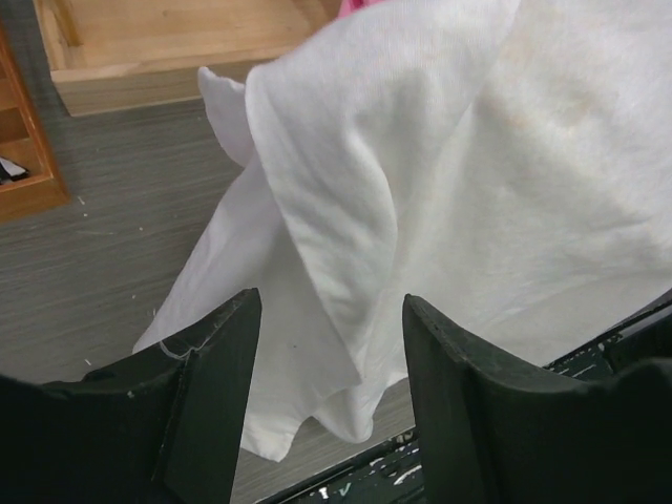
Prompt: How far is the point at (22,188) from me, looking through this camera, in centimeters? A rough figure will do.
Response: 37 cm.

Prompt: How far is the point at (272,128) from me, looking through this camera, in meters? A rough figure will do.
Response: Close to 0.13 m.

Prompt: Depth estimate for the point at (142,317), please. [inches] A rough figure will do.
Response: The depth is 16 in.

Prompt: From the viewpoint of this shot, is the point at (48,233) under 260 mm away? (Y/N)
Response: N

